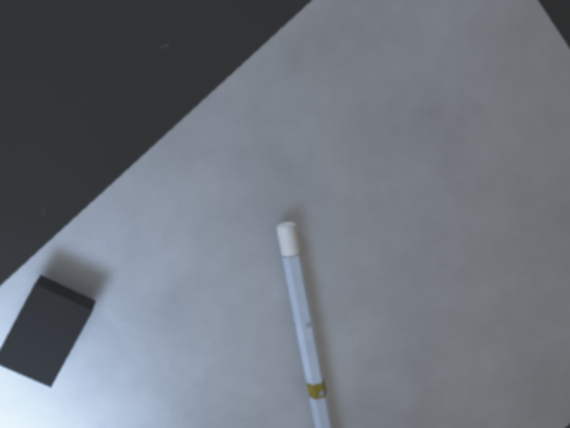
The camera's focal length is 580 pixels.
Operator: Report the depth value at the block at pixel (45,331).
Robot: ~23.4 centimeters
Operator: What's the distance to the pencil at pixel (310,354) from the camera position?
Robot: ~26.8 centimeters
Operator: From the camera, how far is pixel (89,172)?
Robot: ~24.0 centimeters
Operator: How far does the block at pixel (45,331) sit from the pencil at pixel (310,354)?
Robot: ~11.8 centimeters
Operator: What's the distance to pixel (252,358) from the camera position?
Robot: ~27.1 centimeters
